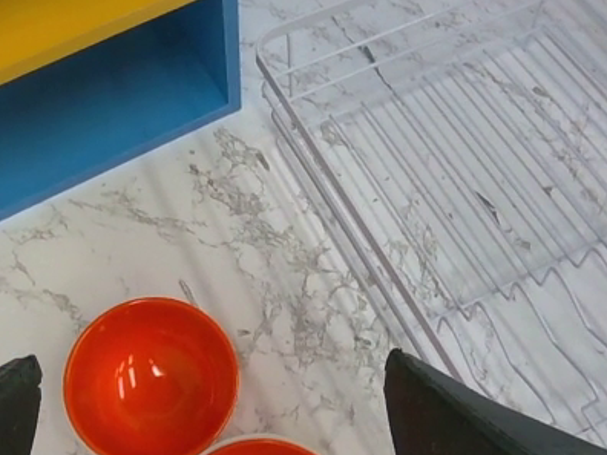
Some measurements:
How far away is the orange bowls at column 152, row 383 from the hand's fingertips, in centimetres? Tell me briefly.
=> Measured from the fingertips, the orange bowls at column 152, row 383 is 27.2 cm away.
